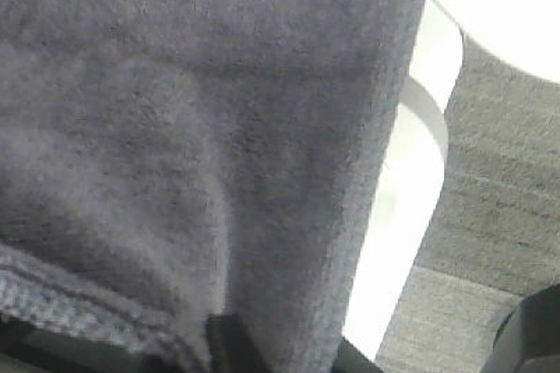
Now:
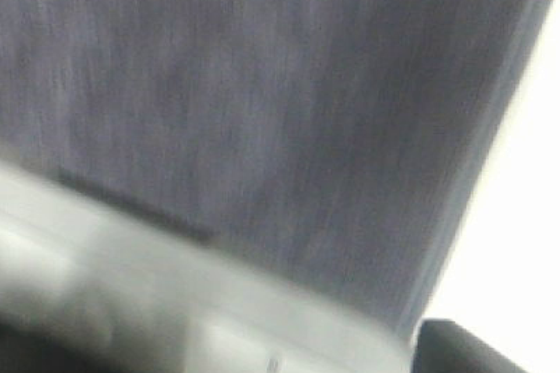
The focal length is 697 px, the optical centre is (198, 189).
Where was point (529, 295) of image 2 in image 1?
out of view
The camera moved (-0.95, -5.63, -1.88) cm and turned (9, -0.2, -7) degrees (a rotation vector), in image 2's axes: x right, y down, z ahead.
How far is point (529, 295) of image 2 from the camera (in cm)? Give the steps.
In image 1: out of view, so can't triangulate
Depth ≈ 19.2 cm
